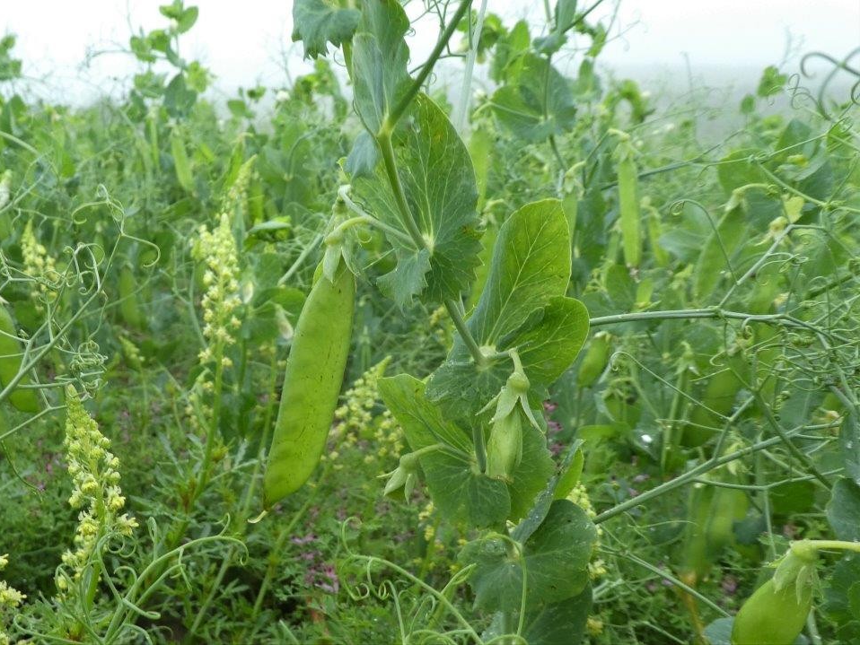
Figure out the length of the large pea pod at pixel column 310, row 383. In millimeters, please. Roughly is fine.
69 millimetres
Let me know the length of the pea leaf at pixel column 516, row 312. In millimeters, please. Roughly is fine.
54 millimetres
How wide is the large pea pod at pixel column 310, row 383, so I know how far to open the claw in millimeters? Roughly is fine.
15 millimetres
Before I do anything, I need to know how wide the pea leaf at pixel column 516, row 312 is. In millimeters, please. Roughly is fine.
26 millimetres
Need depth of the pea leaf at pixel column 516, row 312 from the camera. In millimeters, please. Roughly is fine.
301 millimetres
